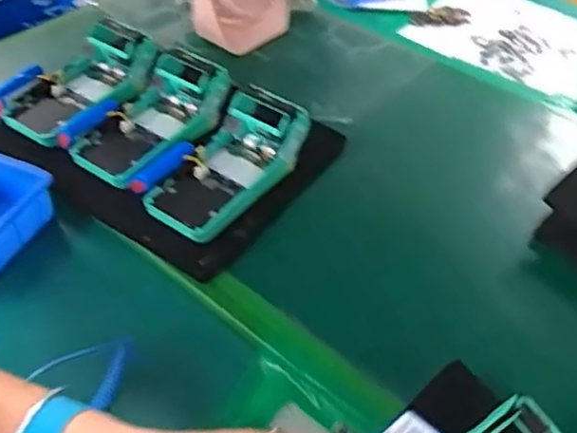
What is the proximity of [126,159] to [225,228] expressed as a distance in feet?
0.44

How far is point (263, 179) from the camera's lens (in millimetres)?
599

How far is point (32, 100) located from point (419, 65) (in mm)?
465

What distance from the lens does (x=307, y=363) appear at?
1.655ft

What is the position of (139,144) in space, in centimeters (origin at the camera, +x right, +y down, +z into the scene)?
(-14.9, -7.1, 62.6)

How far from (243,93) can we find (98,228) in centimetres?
19.2

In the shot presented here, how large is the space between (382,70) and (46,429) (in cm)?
58.5

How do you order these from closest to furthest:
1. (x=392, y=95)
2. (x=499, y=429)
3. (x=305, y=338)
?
(x=499, y=429)
(x=305, y=338)
(x=392, y=95)

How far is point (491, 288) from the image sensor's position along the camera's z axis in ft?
1.98

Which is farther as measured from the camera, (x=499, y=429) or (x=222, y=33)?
(x=222, y=33)

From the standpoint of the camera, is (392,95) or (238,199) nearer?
(238,199)

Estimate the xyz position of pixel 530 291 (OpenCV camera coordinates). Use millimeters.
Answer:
(229, 71, 588)

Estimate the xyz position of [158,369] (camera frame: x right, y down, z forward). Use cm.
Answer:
(-10.5, 12.4, 50.6)

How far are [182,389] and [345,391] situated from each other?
0.13m

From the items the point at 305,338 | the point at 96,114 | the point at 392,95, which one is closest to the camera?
the point at 305,338

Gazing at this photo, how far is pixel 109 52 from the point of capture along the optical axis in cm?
69.2

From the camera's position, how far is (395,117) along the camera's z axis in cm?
74.4

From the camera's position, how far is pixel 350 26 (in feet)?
2.82

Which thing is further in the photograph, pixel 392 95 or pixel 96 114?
pixel 392 95

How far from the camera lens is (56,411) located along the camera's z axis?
35.5cm

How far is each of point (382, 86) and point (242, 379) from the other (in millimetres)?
424

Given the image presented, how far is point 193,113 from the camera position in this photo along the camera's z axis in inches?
25.88

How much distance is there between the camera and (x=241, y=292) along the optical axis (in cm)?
54.3
